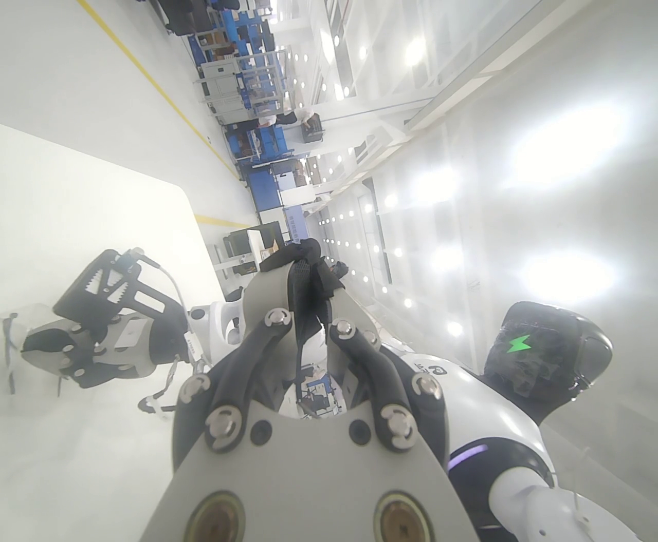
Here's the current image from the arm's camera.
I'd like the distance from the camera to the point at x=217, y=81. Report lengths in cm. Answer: 432.1 centimetres
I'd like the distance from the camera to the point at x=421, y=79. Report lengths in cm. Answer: 405.8 centimetres
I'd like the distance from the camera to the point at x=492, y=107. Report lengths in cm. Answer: 328.1 centimetres
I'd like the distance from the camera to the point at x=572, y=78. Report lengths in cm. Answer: 253.9 centimetres
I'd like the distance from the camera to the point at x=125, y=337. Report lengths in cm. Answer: 25.5 centimetres
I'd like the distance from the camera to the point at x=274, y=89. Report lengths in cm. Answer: 471.4 centimetres
